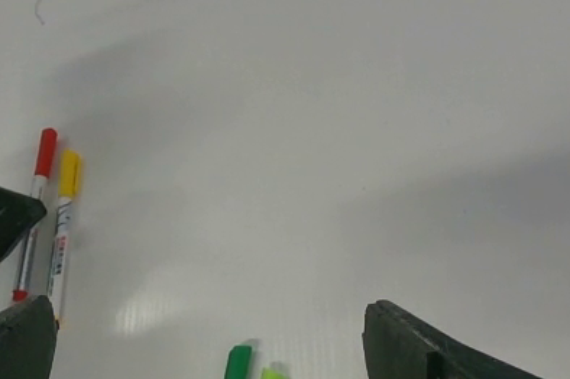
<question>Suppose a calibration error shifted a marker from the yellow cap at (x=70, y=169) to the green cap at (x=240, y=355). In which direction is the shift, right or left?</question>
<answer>right</answer>
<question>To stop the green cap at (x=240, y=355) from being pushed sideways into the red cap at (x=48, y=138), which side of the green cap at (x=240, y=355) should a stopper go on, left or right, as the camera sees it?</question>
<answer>left</answer>
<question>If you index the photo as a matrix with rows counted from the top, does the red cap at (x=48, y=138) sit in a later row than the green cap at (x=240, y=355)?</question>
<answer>no</answer>
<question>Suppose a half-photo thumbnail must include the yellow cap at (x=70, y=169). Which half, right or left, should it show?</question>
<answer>left</answer>
